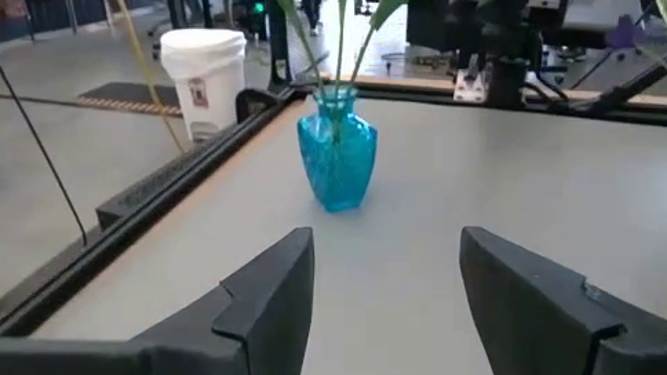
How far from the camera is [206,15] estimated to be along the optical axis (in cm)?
448.8

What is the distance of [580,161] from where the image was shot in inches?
22.69

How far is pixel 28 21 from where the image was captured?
4.83m

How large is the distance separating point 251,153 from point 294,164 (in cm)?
7.3

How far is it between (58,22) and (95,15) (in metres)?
0.45

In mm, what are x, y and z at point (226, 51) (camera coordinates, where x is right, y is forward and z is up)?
(-573, 2401, 731)

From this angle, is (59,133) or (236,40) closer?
(236,40)

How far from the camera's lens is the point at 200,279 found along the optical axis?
16.13 inches

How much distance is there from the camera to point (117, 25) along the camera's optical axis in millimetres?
5609

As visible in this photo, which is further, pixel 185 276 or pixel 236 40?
pixel 236 40

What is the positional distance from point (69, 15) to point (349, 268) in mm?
6070

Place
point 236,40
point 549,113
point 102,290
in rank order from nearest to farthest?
point 102,290 → point 549,113 → point 236,40

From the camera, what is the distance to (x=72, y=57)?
14.907ft

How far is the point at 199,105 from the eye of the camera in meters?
2.58

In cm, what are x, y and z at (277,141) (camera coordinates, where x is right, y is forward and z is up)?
(-8.2, 66.6, 6.9)

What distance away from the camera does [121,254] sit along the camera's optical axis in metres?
0.44

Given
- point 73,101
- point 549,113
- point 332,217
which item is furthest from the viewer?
point 73,101

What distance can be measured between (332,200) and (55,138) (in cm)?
298.1

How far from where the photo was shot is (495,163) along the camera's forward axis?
22.85 inches

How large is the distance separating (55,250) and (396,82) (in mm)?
1714

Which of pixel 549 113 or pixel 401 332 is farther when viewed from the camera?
pixel 549 113

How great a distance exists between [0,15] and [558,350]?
598.8 cm

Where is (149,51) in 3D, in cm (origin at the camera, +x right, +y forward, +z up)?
(-188.6, 458.9, 139.4)
